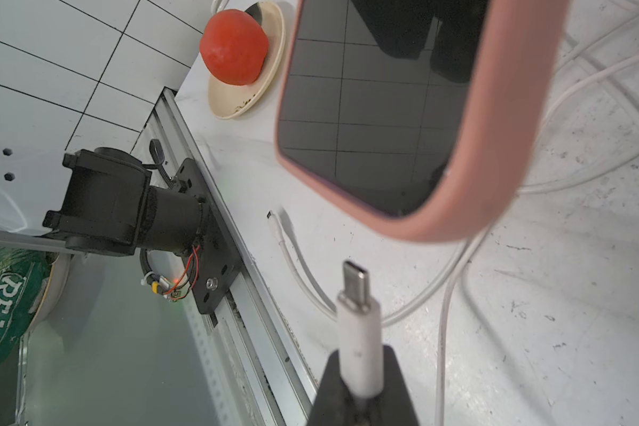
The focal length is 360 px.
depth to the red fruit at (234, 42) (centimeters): 39.9
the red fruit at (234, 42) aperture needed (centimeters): 7.0
